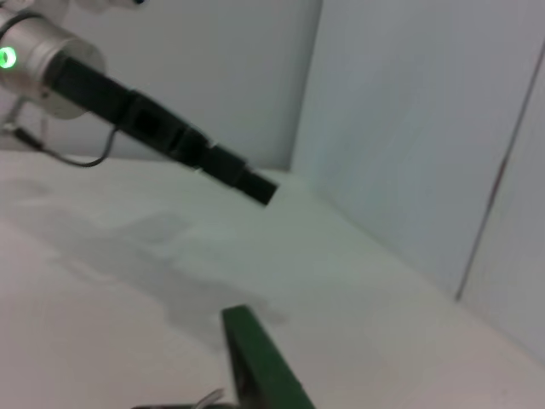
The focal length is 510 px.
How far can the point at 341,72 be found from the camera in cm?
72.6

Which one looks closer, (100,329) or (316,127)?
(100,329)

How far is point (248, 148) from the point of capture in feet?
2.71

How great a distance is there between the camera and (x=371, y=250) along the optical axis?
0.62 metres

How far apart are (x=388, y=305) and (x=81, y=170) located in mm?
432

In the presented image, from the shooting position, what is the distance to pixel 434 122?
22.53 inches

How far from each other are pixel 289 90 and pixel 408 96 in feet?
0.81

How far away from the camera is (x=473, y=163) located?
0.53 meters

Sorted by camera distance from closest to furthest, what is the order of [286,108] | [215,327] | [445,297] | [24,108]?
[215,327]
[445,297]
[24,108]
[286,108]

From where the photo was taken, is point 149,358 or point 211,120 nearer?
point 149,358

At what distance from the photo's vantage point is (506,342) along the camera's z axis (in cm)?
48.7

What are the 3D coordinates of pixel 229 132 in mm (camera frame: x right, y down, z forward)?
(-76, -115, 800)

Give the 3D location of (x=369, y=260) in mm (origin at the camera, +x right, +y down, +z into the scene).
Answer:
(105, 62, 593)

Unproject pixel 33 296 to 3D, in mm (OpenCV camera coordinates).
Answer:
(-193, 72, 412)

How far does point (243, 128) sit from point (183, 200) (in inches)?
7.89

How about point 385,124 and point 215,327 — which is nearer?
point 215,327

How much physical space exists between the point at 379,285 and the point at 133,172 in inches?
14.77

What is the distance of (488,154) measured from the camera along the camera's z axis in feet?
1.68

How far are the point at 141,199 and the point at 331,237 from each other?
239mm

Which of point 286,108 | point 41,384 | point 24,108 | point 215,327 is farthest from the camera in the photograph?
point 286,108

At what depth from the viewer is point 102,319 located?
1.317ft

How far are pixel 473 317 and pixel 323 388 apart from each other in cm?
21.5

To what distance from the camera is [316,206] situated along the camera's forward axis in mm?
722
